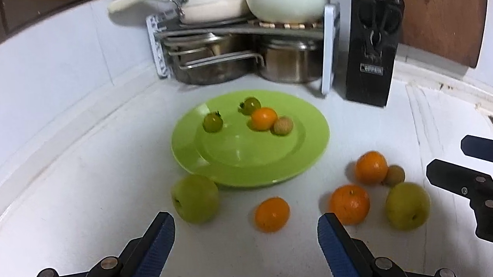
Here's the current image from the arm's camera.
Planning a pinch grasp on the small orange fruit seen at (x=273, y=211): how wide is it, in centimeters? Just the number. 3.6
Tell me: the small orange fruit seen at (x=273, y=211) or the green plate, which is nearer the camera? small orange fruit
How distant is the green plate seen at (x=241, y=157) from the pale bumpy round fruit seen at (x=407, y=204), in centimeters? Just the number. 20.6
